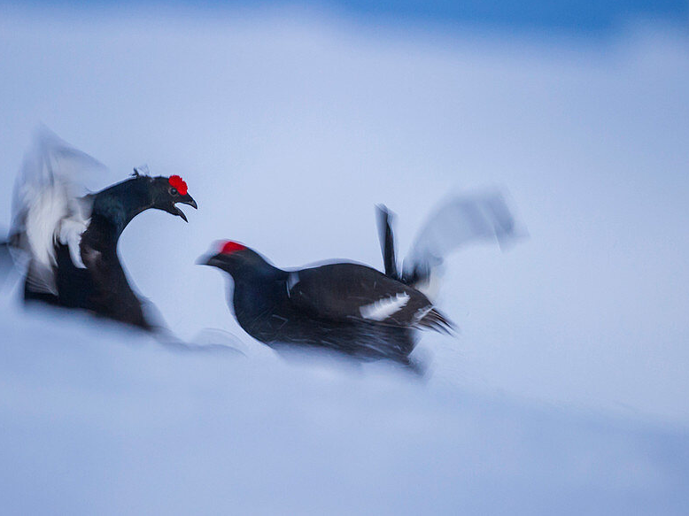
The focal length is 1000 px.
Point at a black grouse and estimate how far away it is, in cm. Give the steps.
Pixel: (359, 287)
Endpoints: (240, 322), (518, 234)
Size in pixels = √((518 − 240)² + (322 − 234)²) = 292 px
Actual size ≈ 43.0 cm
Distance from the camera = focal length × actual size ÷ size in pixels = 1000 × 43.0 ÷ 292 = 147.3 cm
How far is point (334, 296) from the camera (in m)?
1.462
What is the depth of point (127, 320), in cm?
143.8
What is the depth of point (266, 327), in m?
1.459
